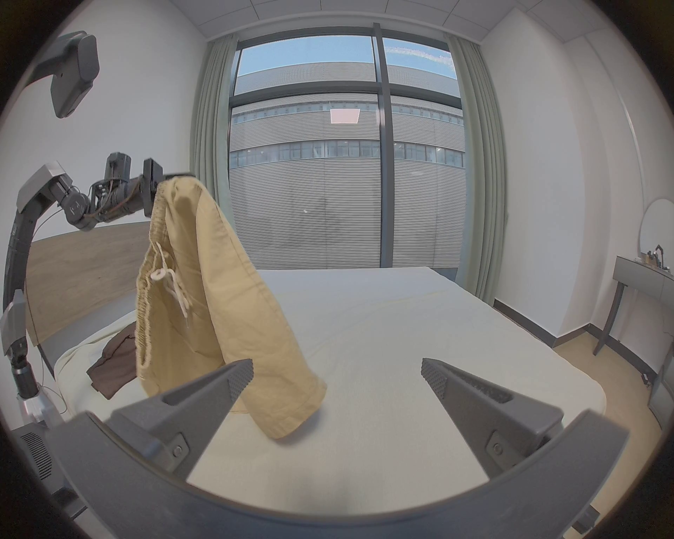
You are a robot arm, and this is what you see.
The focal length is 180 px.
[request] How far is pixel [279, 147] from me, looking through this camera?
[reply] About 4.4 feet.
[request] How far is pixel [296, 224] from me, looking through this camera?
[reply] About 5.0 feet.
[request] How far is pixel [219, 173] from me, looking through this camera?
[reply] About 3.9 feet.
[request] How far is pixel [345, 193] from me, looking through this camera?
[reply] About 4.8 feet.
